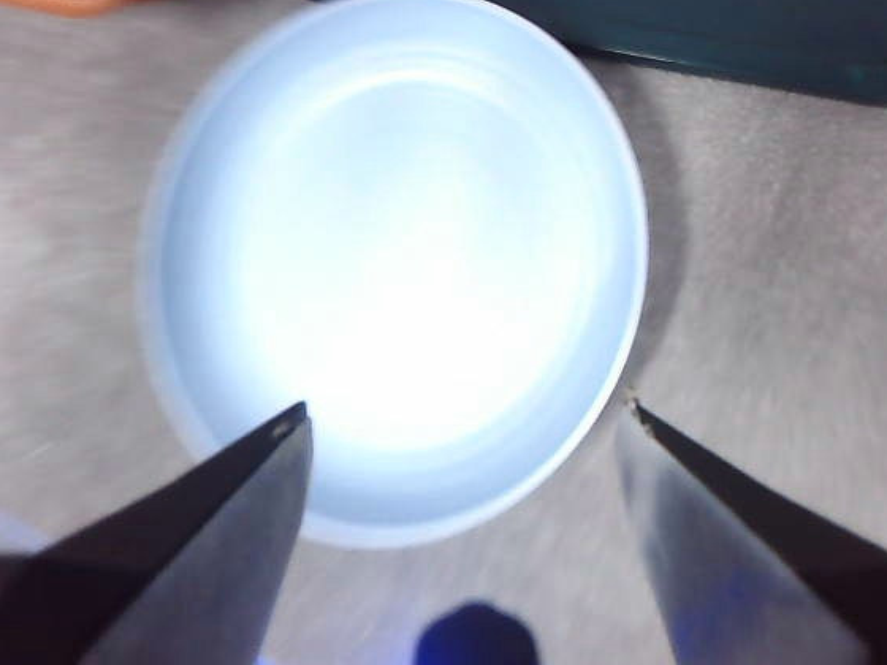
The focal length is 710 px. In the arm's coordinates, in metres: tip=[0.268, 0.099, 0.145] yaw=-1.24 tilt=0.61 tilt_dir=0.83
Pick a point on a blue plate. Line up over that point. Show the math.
Blue plate: at (407, 220)
Where the gripper would land: (575, 410)
Gap right in the image: about -0.065 m
Gap up in the image: about 0.072 m
Image right, in the arm's axes = (cos(yaw), sin(yaw)) = (cos(-1.24), sin(-1.24)) = (0.325, -0.946)
Image up, in the arm's axes = (-sin(yaw), cos(yaw)) = (0.946, 0.325)
Move = gap right * image right + gap up * image up = -0.065 * (0.325, -0.946) + 0.072 * (0.946, 0.325) = (0.047, 0.085) m
Target = tip + move = (0.268, 0.099) + (0.047, 0.085) = (0.315, 0.184) m
Distance to move = sqrt(0.047^2 + 0.085^2) = 0.097 m
Already lined up (within 0.02 m)? 0.097 >= 0.02, so no
